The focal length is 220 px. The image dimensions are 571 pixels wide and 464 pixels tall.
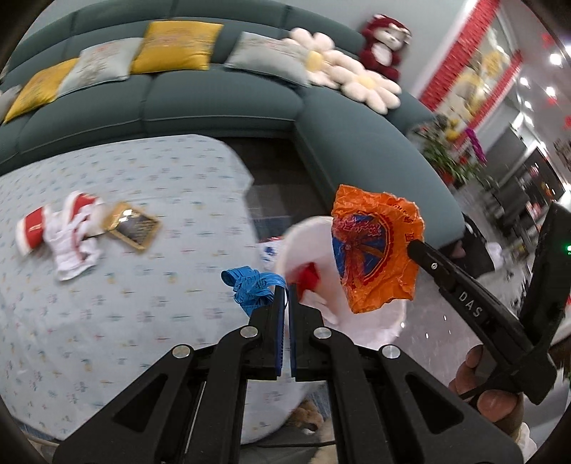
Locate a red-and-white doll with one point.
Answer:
(68, 236)

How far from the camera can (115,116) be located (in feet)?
1.810

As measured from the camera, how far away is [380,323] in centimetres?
35.0

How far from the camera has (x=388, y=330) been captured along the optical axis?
11.62 inches

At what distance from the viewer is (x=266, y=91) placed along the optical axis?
31.93 inches

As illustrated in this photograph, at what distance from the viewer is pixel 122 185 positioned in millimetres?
312

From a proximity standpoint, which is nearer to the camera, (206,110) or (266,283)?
(266,283)

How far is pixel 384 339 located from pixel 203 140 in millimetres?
526

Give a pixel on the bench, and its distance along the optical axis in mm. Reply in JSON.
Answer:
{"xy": [118, 286], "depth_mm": 229}

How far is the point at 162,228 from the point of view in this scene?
299mm

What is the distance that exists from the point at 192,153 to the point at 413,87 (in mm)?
1718

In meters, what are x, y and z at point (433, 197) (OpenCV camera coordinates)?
(0.610, -0.142, 0.762)

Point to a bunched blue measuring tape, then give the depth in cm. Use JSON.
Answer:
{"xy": [250, 286], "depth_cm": 13.0}

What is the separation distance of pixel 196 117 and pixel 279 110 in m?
0.352

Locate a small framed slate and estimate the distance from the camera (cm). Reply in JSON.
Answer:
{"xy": [134, 228], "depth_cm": 27.0}

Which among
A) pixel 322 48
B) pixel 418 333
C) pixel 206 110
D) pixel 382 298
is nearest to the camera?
pixel 382 298

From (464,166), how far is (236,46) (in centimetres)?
259.7

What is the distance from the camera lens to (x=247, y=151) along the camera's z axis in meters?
1.138

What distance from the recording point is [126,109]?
1.851 ft

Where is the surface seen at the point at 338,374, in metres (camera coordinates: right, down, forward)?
(0.016, 0.044, 0.056)

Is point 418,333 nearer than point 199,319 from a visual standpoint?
No
